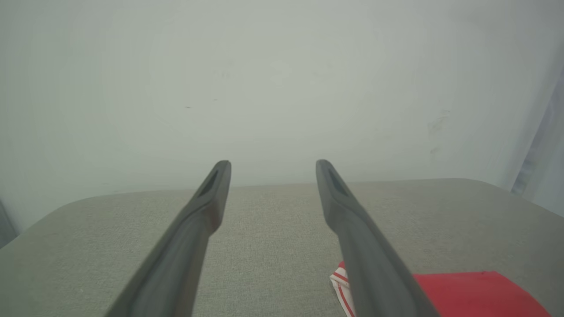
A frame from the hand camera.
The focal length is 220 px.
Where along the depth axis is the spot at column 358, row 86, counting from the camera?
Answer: 66.0 cm
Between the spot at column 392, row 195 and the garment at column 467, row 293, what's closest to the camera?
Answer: the garment at column 467, row 293
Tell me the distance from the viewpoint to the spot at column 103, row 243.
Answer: 31.6 cm
